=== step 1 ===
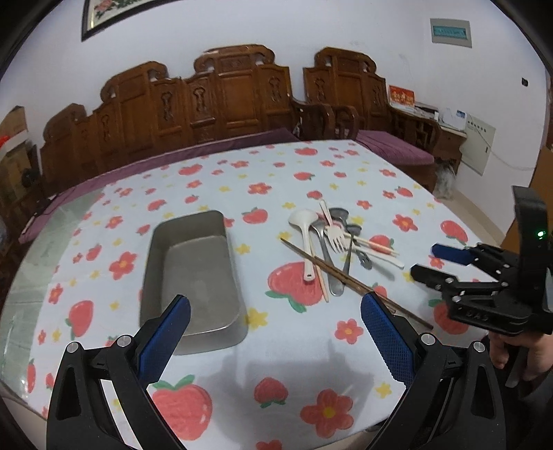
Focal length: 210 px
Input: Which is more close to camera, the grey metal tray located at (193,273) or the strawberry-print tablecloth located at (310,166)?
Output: Between the grey metal tray located at (193,273) and the strawberry-print tablecloth located at (310,166), the lens is nearest to the grey metal tray.
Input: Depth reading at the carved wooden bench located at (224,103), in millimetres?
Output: The carved wooden bench located at (224,103) sits 1128 millimetres from the camera.
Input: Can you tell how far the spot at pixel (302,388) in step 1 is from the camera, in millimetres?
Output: Relative to the camera, the spot at pixel (302,388) in step 1 sits at a depth of 183 millimetres.
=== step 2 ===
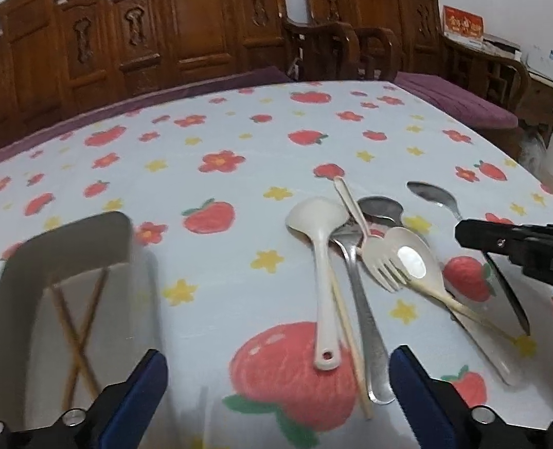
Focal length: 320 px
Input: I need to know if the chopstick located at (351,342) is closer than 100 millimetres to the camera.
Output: No.
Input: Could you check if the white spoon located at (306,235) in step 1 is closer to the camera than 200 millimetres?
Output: No.
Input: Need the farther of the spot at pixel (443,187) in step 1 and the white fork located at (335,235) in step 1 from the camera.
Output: Measured from the camera, the farther of the spot at pixel (443,187) in step 1 and the white fork located at (335,235) in step 1 is the spot at pixel (443,187) in step 1.
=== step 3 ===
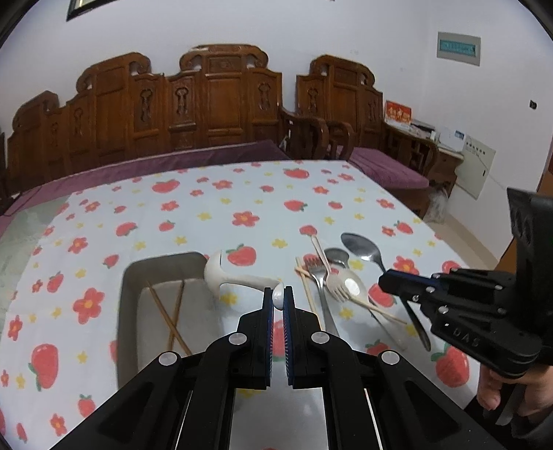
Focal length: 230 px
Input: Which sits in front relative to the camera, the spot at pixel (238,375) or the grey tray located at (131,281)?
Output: Of the spot at pixel (238,375) and the grey tray located at (131,281), the shallower in depth is the spot at pixel (238,375).
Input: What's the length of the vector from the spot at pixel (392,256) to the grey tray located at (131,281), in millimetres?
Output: Measured in 3D, the distance from the spot at pixel (392,256) to the grey tray located at (131,281) is 450 millimetres.
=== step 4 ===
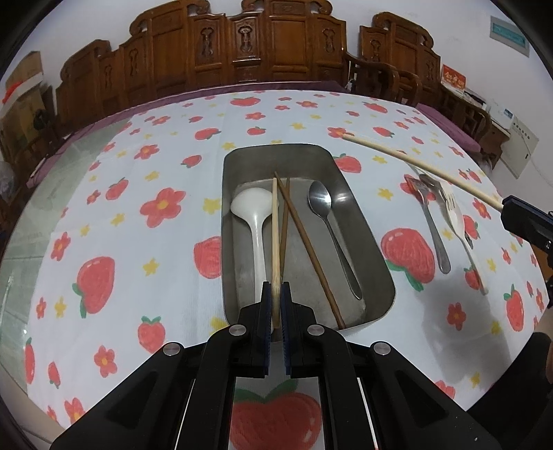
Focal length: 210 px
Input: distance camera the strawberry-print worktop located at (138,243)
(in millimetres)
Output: The distance between the lens and the strawberry-print worktop located at (138,243) is 219 millimetres.
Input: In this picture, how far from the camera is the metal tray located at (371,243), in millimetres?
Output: The metal tray located at (371,243) sits 167 millimetres from the camera.
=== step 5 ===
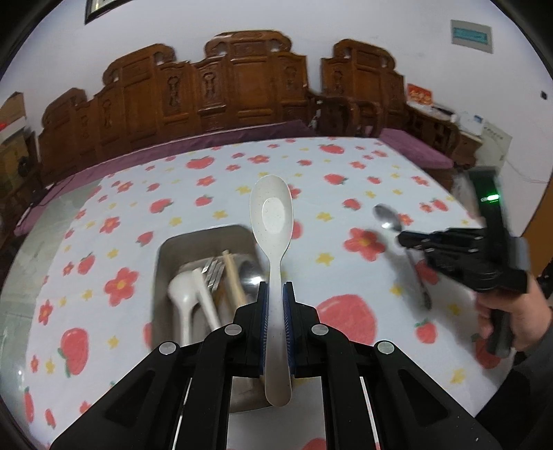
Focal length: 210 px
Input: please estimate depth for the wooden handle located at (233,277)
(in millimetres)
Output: From the lens, the wooden handle located at (233,277) is about 262 millimetres away.
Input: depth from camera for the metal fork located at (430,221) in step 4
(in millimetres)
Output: The metal fork located at (430,221) in step 4 is at a depth of 241 millimetres.
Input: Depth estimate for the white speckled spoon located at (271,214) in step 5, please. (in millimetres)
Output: Along the camera's viewing axis, the white speckled spoon located at (271,214) in step 5 is 152 millimetres out.
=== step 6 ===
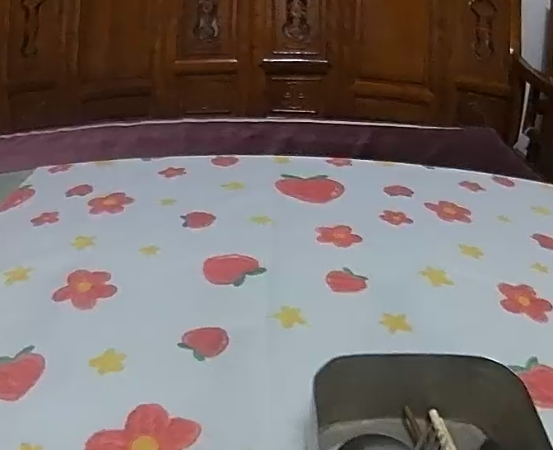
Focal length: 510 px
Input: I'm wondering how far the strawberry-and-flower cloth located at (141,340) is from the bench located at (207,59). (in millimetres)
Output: distance from the bench located at (207,59) to the strawberry-and-flower cloth located at (141,340) is roughly 1048 millimetres
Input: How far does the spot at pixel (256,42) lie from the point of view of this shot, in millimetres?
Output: The spot at pixel (256,42) sits 1250 millimetres from the camera.
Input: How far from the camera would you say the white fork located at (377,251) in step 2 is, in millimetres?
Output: The white fork located at (377,251) in step 2 has a depth from the camera of 228 millimetres.
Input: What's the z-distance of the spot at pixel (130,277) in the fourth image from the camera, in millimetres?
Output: The distance between the lens and the spot at pixel (130,277) in the fourth image is 193 millimetres.
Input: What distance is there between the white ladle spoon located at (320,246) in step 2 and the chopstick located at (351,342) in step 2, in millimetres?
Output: Measured point to point, the white ladle spoon located at (320,246) in step 2 and the chopstick located at (351,342) in step 2 are 80 millimetres apart.
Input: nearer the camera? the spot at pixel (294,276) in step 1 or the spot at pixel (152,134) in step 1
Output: Of the spot at pixel (294,276) in step 1 and the spot at pixel (152,134) in step 1, the one in front from the camera's view is the spot at pixel (294,276) in step 1.
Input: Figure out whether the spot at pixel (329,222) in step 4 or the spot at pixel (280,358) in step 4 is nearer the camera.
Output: Of the spot at pixel (280,358) in step 4 and the spot at pixel (329,222) in step 4, the camera is closer to the spot at pixel (280,358) in step 4.
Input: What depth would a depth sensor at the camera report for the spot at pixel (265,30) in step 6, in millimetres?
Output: The photo places the spot at pixel (265,30) in step 6 at a depth of 1244 millimetres.
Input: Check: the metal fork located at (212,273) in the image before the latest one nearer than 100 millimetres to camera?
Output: No.
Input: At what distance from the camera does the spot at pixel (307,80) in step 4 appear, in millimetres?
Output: The camera's distance to the spot at pixel (307,80) in step 4 comes out to 993 millimetres.
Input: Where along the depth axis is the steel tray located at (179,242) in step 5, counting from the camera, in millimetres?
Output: The estimated depth of the steel tray located at (179,242) in step 5 from the camera is 256 millimetres.
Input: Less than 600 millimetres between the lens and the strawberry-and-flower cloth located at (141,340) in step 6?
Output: Yes.
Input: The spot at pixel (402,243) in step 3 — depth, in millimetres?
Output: Judging by eye, the spot at pixel (402,243) in step 3 is 433 millimetres from the camera.
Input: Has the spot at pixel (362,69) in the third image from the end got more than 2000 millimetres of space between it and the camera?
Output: No.
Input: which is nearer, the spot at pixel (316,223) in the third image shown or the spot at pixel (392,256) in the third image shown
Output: For the spot at pixel (316,223) in the third image shown versus the spot at pixel (392,256) in the third image shown, closer to the camera is the spot at pixel (392,256) in the third image shown.
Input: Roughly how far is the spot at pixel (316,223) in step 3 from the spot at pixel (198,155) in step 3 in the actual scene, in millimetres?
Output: As the crow flies, the spot at pixel (316,223) in step 3 to the spot at pixel (198,155) in step 3 is 852 millimetres.
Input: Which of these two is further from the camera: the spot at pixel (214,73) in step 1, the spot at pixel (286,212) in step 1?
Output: Out of the spot at pixel (214,73) in step 1 and the spot at pixel (286,212) in step 1, the one further from the camera is the spot at pixel (214,73) in step 1.
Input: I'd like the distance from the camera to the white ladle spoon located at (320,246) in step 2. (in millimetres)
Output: The distance from the camera to the white ladle spoon located at (320,246) in step 2 is 242 millimetres.
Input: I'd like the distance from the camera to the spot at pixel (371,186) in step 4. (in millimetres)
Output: The photo places the spot at pixel (371,186) in step 4 at a depth of 279 millimetres.
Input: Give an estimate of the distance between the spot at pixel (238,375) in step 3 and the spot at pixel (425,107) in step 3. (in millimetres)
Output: A string stretched from the spot at pixel (238,375) in step 3 to the spot at pixel (425,107) in step 3 would measure 2246 millimetres.
